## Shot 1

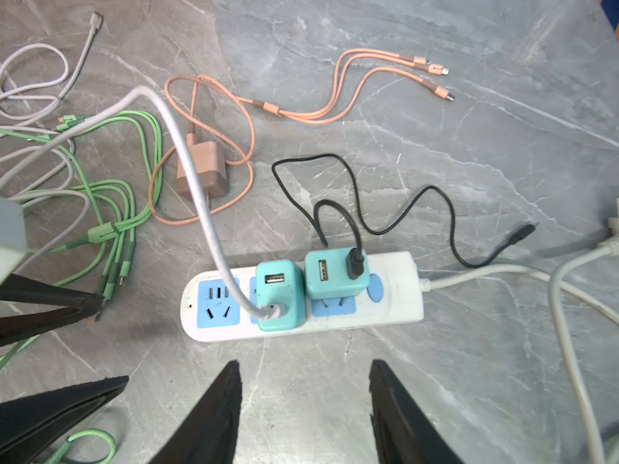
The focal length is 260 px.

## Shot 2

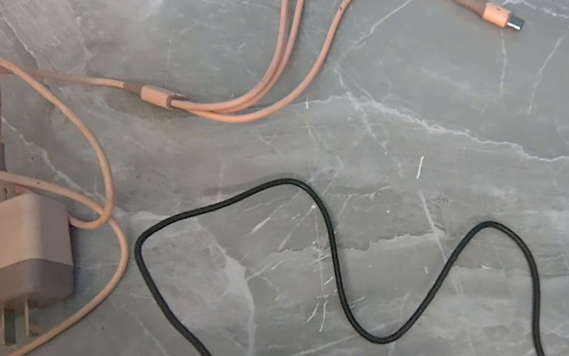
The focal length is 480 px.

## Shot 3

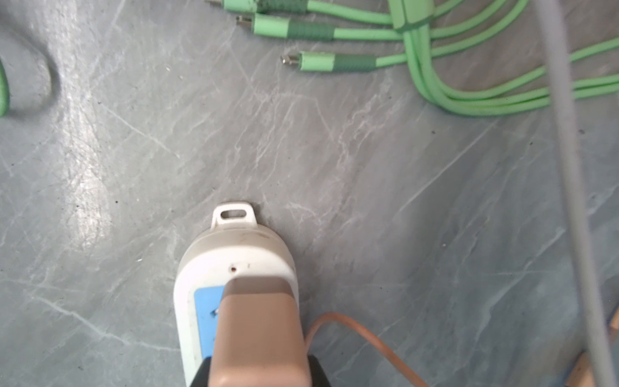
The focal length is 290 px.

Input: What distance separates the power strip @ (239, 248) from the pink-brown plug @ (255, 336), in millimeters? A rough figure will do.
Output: 37 mm.
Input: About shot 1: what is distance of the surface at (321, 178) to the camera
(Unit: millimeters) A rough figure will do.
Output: 269 mm.
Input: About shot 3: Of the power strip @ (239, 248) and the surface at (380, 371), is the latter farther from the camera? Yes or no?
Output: Yes.
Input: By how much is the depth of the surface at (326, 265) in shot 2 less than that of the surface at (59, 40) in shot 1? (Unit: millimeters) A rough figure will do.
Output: 108 mm.
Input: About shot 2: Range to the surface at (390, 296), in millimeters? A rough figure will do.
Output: 219 mm.
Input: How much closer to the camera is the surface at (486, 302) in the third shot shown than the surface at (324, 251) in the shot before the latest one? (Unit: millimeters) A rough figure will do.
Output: 63 mm.
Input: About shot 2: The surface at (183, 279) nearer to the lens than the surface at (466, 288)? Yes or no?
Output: No.
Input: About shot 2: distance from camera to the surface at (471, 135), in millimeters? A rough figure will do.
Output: 238 mm.
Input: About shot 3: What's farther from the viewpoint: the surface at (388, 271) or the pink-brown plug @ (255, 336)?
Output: The surface at (388, 271).
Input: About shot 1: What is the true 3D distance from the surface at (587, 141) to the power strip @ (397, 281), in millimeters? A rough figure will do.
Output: 262 mm.
